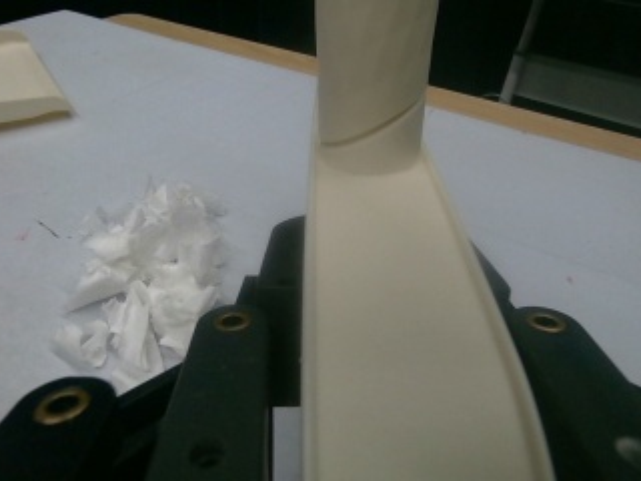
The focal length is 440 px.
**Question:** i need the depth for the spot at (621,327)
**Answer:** 21.0 cm

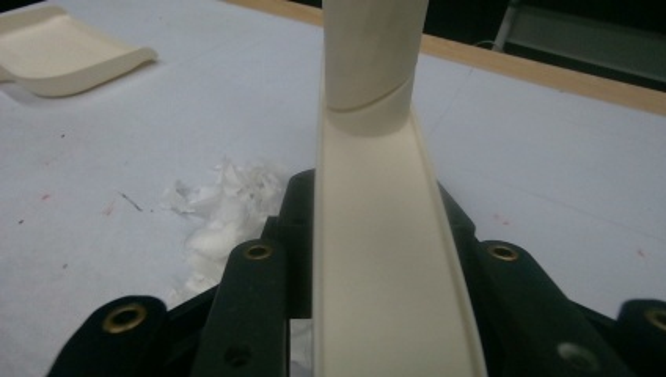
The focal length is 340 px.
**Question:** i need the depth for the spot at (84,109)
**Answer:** 26.9 cm

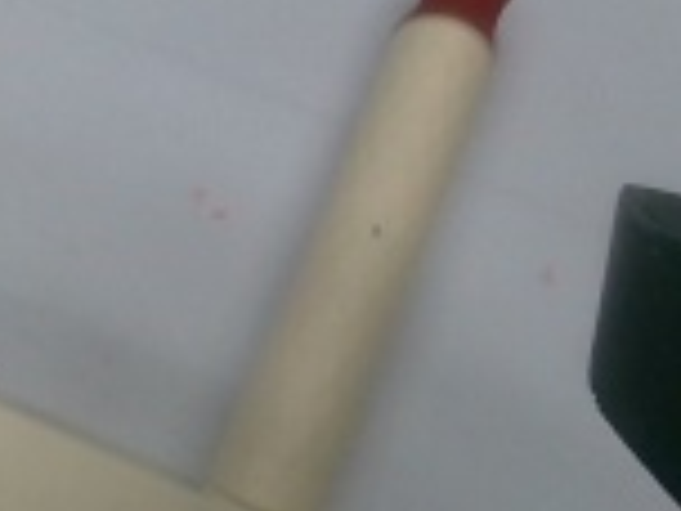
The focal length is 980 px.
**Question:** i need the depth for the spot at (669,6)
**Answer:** 26.4 cm

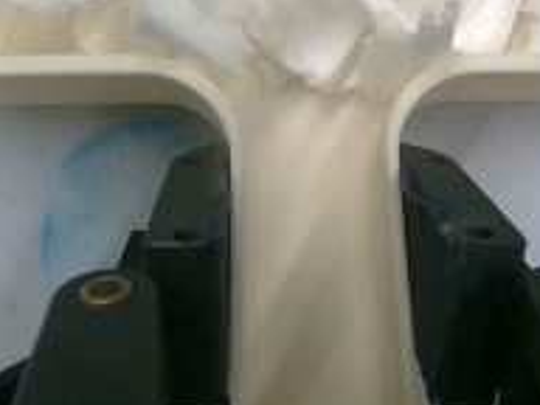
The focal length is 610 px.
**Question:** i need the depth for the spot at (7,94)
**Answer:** 9.4 cm

